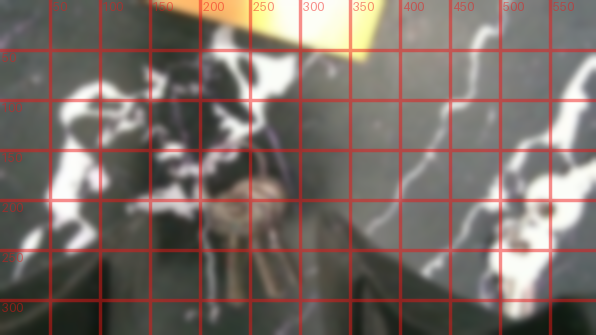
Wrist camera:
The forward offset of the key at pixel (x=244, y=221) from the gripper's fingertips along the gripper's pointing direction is 1.3 centimetres.
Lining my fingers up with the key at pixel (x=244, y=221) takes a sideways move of 0.2 centimetres to the right.
